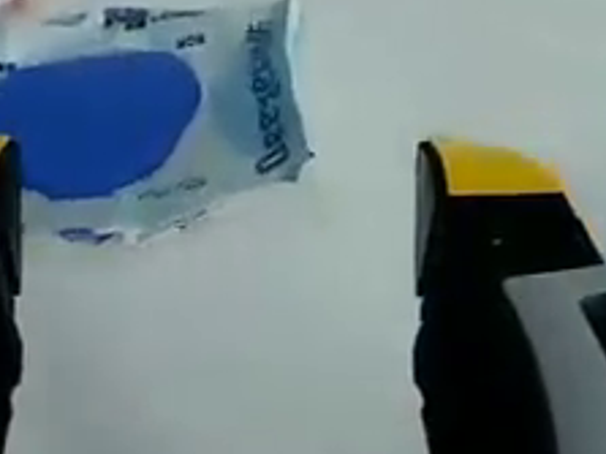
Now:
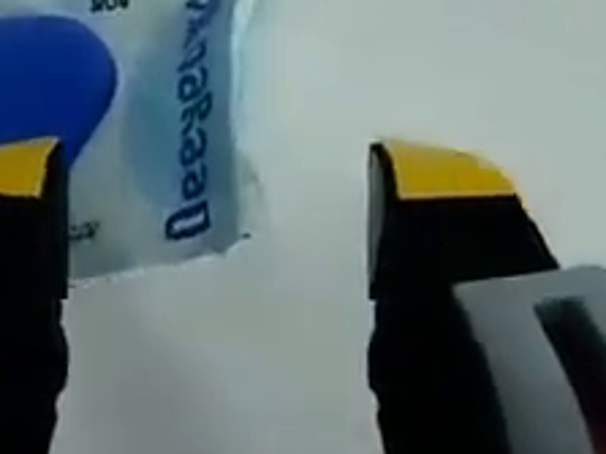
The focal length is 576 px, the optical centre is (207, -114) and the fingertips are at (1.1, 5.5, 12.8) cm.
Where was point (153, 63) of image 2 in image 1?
[229, 77]
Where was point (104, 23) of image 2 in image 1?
[188, 54]
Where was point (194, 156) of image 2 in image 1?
[270, 122]
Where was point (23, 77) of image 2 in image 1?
[125, 96]
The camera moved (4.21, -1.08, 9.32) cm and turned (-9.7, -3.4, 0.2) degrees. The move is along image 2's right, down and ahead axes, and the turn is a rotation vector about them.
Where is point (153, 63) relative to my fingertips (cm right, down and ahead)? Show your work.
In image 1: (229, 77)
Lens distortion: small
With the camera's turn undone = (229, 77) rotated by (9.7, 3.4, -0.2) degrees = (262, -26)
Parallax in x = 262 - 153 = 109 px
Pixels from centre = 262 - 207 = 55 px
Depth = (focal length * move right - pixels from centre * move ahead) / parallax = (576 * 4.21 - 55 * 9.32) / 109 = (2424.96 - 512.6) / 109 = 1912.36 / 109 = 17.5 cm
Right of the camera ~ -1.7 cm
Down from the camera ~ 5.6 cm
Offset = (right, down, depth) - fingertips = (-1.7, 5.6, 17.5) - (1.1, 5.5, 12.8) = (-2.8, 0.1, 4.7) cm
Would the fingertips close on that exact spot? no
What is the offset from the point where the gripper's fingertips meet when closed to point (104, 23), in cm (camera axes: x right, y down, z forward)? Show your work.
In image 1: (188, 54)
Lens distortion: small
With the camera's turn undone = (188, 54) rotated by (9.7, 3.4, -0.2) degrees = (223, -48)
Parallax in x = 223 - 104 = 119 px
Pixels from centre = 223 - 207 = 16 px
Depth = (focal length * move right - pixels from centre * move ahead) / parallax = (576 * 4.21 - 16 * 9.32) / 119 = (2424.96 - 149.12) / 119 = 2275.84 / 119 = 19.1 cm
Right of the camera ~ -3.5 cm
Down from the camera ~ 4.7 cm
Offset = (right, down, depth) - fingertips = (-3.5, 4.7, 19.1) - (1.1, 5.5, 12.8) = (-4.6, -0.8, 6.3) cm
Would the fingertips close on that exact spot? no
